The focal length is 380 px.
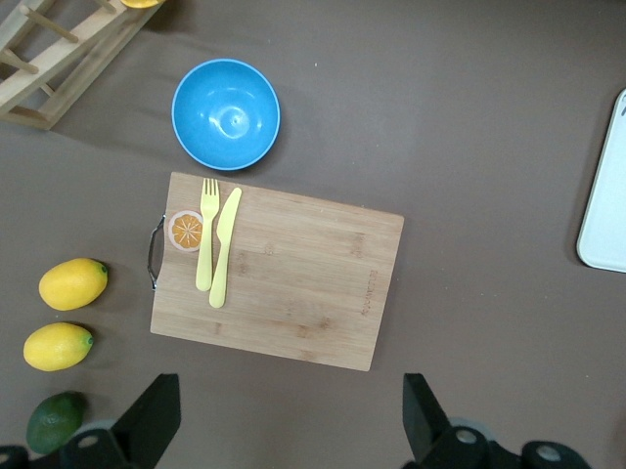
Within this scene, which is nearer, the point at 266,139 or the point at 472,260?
the point at 266,139

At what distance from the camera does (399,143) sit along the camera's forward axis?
20.80 inches

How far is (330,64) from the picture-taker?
51.2 cm

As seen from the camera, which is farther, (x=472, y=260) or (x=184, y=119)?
(x=472, y=260)

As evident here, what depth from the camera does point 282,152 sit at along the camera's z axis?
52.8cm

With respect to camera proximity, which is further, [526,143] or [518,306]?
[518,306]

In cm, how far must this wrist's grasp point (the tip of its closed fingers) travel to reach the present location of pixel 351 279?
38.3

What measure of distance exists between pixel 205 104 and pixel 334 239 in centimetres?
24.8

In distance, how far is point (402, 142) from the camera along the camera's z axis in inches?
20.80

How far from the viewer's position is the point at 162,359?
0.568 metres

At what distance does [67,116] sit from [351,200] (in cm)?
40.7

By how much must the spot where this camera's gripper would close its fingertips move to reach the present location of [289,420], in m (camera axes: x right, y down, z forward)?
(-0.032, 0.221, 0.422)

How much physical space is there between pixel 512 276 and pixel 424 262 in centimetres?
13.3

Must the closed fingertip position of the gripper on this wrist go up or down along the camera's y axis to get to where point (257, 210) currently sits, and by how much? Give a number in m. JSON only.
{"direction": "up", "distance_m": 0.101}

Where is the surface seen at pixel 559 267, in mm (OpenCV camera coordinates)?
(362, 42, 559)

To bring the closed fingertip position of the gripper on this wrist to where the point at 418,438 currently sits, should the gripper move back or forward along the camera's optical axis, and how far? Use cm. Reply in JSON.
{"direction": "back", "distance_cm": 3.8}

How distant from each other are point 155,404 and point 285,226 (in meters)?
0.408

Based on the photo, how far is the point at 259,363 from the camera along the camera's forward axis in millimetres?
571

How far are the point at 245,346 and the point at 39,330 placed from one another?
0.932ft

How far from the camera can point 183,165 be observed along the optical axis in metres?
0.527

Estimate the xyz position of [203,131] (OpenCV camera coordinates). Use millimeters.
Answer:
(-147, -141, 496)

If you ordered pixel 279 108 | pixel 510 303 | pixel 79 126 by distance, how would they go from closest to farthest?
pixel 279 108, pixel 79 126, pixel 510 303

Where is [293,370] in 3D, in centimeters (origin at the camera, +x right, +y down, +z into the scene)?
(-3.4, 20.1, 57.4)

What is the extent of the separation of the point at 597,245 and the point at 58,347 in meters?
0.772

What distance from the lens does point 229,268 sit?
0.537 metres

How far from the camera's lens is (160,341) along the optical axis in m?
0.563

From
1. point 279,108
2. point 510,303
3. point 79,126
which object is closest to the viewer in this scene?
point 279,108
